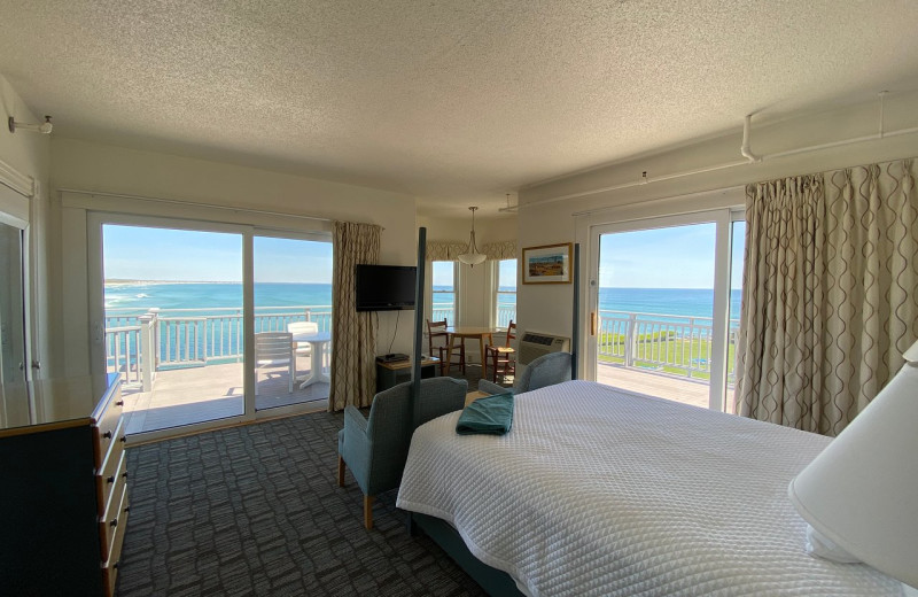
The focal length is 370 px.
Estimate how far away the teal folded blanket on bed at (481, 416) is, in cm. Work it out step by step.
Opposite edges: (459, 415), (513, 415)
Actual size ~ 27.7 cm
Apparent size = 513 - 459 = 54 px
Distance from the camera = focal length * actual size / apparent size = 370 * 27.7 / 54 = 189.8 cm
